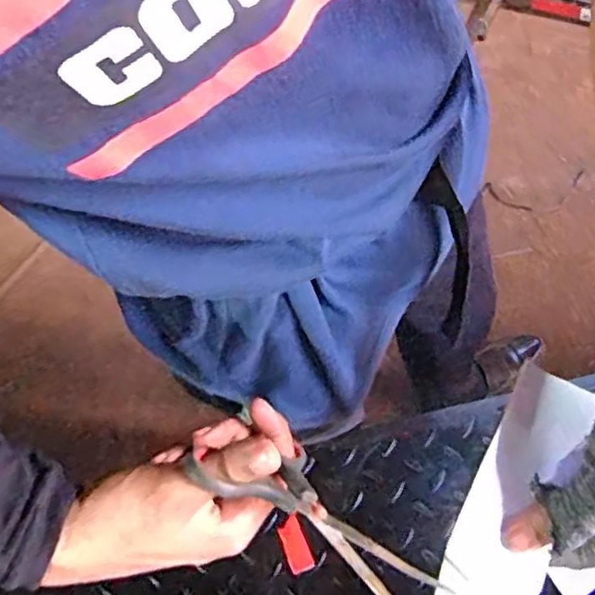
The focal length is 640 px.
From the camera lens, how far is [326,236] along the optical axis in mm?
346

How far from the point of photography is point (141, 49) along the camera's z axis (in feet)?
0.677

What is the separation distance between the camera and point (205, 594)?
0.648 metres

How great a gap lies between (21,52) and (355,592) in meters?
0.548

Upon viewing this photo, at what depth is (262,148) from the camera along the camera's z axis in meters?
0.291

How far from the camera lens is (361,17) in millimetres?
248

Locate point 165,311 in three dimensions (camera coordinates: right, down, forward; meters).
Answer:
(-0.073, 0.005, 0.427)

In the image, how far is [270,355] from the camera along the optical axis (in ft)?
1.405

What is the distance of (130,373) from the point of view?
150.8 centimetres

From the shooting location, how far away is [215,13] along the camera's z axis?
206 mm

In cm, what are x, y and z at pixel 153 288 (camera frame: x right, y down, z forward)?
(-6.6, -0.7, 34.9)

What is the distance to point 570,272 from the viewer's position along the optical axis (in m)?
1.346

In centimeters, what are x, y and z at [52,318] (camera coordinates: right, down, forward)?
(-48.9, 2.9, 154.7)
